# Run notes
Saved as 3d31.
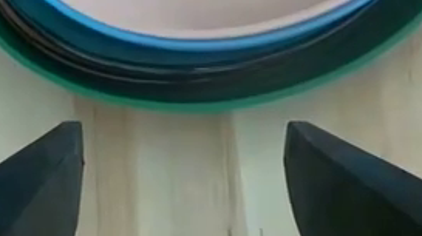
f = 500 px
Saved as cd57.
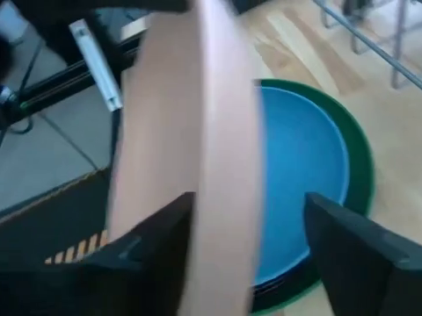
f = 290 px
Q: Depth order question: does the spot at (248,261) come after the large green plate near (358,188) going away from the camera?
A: No
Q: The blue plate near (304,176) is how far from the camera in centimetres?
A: Approximately 22.8 cm
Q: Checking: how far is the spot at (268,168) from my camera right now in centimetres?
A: Approximately 25.3 cm
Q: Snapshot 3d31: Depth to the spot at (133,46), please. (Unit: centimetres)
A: Approximately 17.9 cm
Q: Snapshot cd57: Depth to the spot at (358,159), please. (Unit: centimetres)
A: Approximately 22.6 cm
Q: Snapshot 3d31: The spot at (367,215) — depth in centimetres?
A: Approximately 7.9 cm
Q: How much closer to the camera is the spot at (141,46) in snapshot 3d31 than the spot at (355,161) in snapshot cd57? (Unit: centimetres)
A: 5.1 cm
